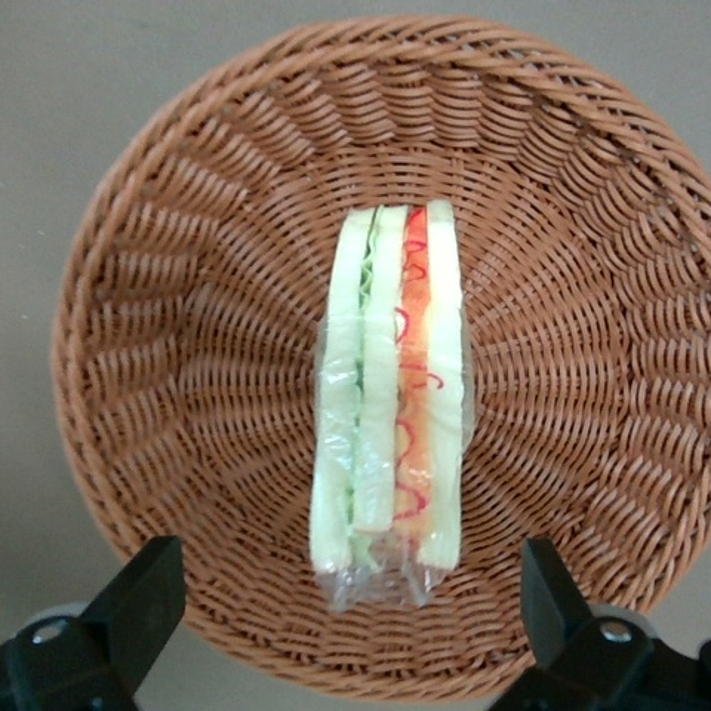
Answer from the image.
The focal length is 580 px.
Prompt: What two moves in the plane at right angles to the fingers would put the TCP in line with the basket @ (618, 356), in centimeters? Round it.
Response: right by 12, up by 4

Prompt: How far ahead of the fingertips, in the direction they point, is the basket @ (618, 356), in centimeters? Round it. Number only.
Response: 12

